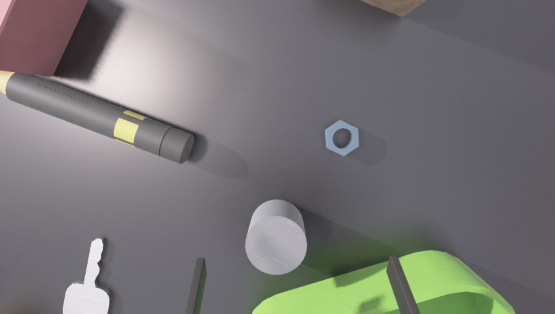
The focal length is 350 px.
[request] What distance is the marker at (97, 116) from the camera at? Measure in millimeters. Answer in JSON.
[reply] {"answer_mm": 176}
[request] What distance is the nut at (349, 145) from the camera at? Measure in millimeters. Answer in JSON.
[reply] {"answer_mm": 185}
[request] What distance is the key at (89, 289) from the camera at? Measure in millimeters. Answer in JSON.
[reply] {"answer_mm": 204}
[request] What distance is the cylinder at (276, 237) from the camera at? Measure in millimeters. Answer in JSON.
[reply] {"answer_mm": 170}
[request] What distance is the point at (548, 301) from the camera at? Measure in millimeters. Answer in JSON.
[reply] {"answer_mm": 204}
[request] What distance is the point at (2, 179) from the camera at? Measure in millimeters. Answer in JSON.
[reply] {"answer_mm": 199}
